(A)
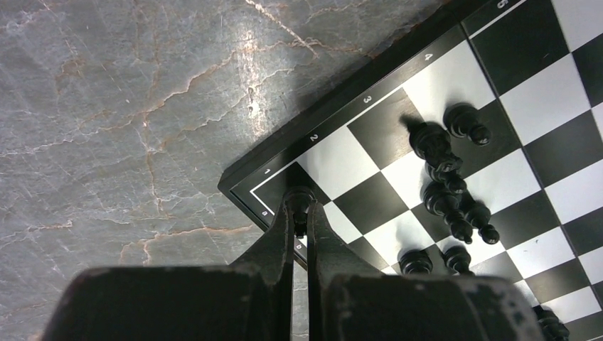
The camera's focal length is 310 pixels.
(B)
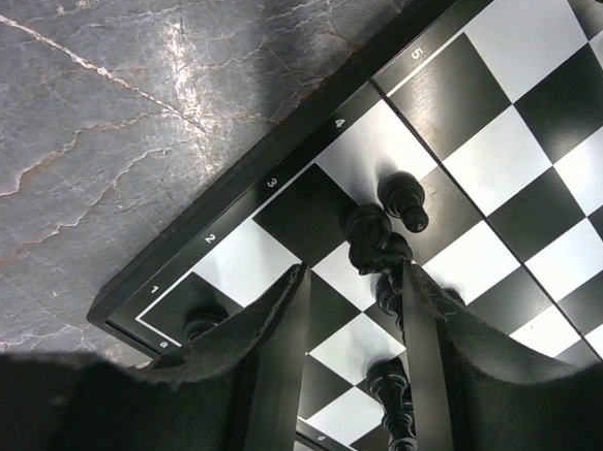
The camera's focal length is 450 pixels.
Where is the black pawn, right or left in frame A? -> right
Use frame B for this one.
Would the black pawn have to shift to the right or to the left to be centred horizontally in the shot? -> left
